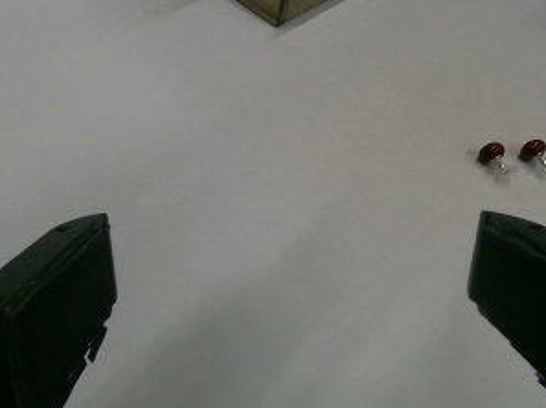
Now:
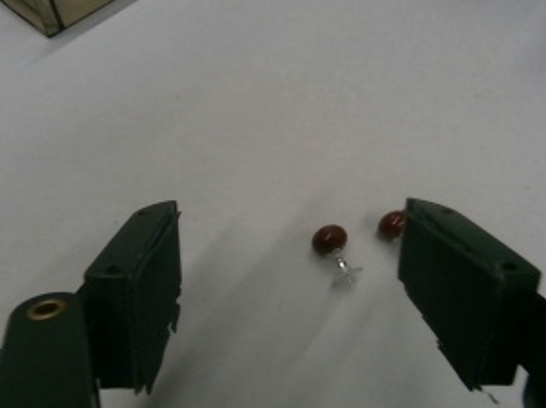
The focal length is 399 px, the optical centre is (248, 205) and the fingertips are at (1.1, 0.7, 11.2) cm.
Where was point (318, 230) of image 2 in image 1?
[485, 145]
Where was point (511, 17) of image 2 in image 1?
out of view
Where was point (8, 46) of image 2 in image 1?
[248, 30]
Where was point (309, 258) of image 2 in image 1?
[478, 162]
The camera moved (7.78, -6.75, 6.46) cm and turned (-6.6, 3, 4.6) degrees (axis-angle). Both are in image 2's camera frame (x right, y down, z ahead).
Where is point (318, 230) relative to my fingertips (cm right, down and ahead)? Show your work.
Match in image 1: (485, 145)
Lens distortion: small
Corrected for the turn = (485, 145) rotated by (6.6, -3, -4.6) degrees = (456, 81)
Disparity in y = 81 - 230 = -149 px
Pixels from centre = 81 - 205 = -124 px
Depth = (focal length × move down - pixels from centre × move ahead) / disparity = (399 × (-6.75) - (-124) × 6.46) / (-149) = (-2693.25 - (-801.04)) / (-149) = -1892.21 / (-149) = 12.7 cm
Right of the camera = (x - centre x) × depth / focal length = (318 - 248) × 12.7 / 399 = 2.2 cm
Down from the camera = (y - centre y) × depth / focal length = (230 - 205) × 12.7 / 399 = 0.8 cm
From the fingertips = (right, down, depth) - fingertips = (2.2, 0.8, 12.7) - (1.1, 0.7, 11.2) = (1.1, 0.1, 1.5) cm
Between the fingers? maybe
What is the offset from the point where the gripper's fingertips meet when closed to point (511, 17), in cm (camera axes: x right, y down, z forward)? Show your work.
Match in image 1: out of view, so can't triangulate
Depth ≈ 20.2 cm
Right of the camera ≈ 13.5 cm
Down from the camera ≈ -9.6 cm
From the fingertips = (right, down, depth) - fingertips = (13.5, -9.6, 20.2) - (1.1, 0.7, 11.2) = (12.4, -10.3, 9.0) cm
Between the fingers? no
